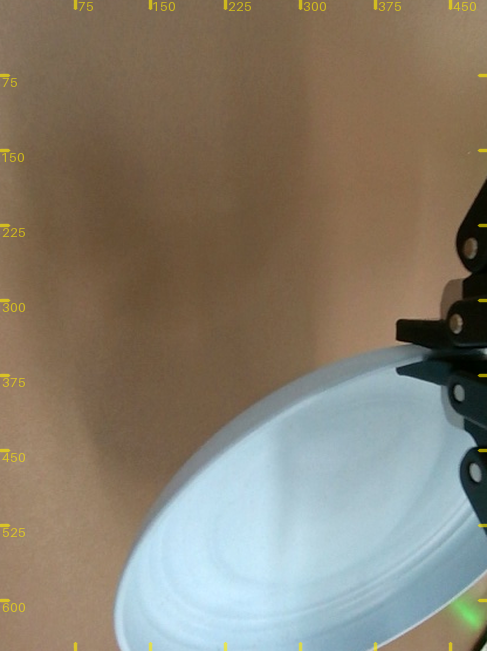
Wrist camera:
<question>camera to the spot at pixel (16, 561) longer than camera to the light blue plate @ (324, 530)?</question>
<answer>Yes.</answer>
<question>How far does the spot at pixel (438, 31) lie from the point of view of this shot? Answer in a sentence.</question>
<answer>From the viewpoint of this photo, the spot at pixel (438, 31) is 15.4 in away.</answer>
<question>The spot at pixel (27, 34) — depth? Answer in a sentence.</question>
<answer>The z-distance from the camera to the spot at pixel (27, 34) is 10.2 in.</answer>
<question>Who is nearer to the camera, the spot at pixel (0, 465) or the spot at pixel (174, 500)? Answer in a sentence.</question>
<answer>Between the spot at pixel (174, 500) and the spot at pixel (0, 465), the nearer to the camera turns out to be the spot at pixel (174, 500).</answer>
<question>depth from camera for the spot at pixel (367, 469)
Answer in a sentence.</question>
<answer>In this image, the depth of the spot at pixel (367, 469) is roughly 8.5 in.</answer>
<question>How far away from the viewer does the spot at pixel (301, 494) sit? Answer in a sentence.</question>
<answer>The camera is separated from the spot at pixel (301, 494) by 8.2 in.</answer>
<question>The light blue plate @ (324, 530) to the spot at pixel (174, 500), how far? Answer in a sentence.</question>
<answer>The distance of the light blue plate @ (324, 530) from the spot at pixel (174, 500) is about 4.3 in.</answer>
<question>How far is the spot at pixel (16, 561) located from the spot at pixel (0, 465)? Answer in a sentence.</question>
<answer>The 3D distance between the spot at pixel (16, 561) and the spot at pixel (0, 465) comes to 3.6 in.</answer>
